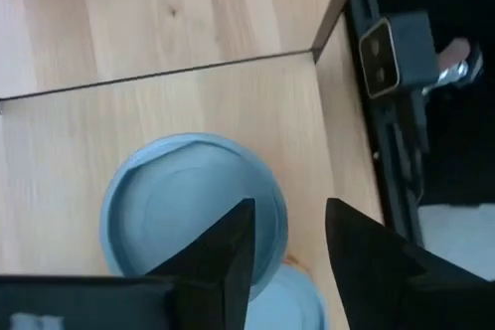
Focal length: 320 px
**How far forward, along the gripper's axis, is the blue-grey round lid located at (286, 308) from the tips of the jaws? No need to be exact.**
3 centimeters more.

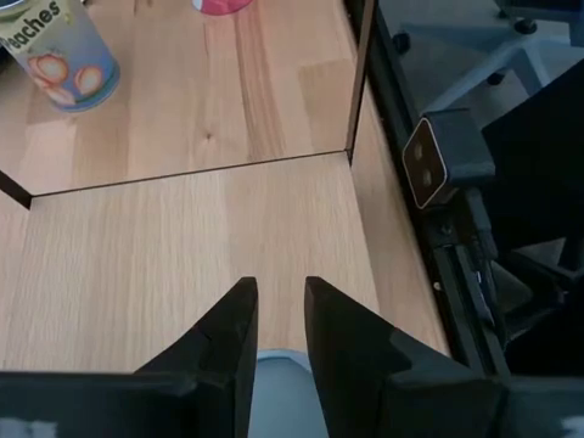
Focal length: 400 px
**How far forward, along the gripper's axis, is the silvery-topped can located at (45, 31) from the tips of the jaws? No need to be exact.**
20 centimeters more.

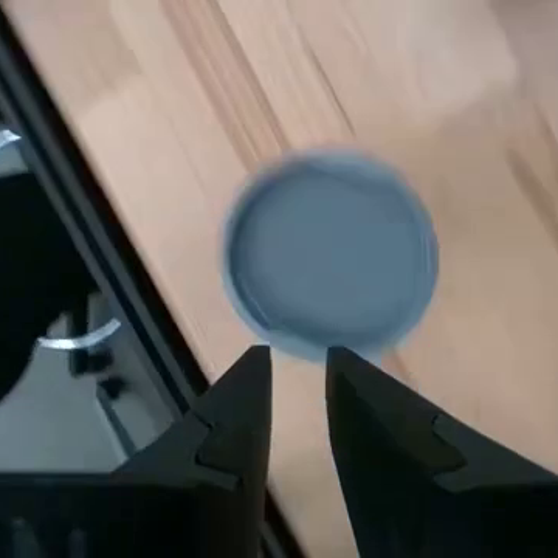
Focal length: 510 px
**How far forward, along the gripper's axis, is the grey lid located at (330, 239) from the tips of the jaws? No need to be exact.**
5 centimeters more.

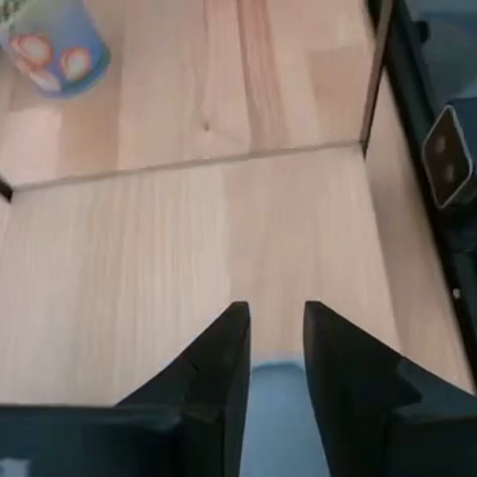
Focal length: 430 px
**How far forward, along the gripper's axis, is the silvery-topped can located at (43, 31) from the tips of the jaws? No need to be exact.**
21 centimeters more.

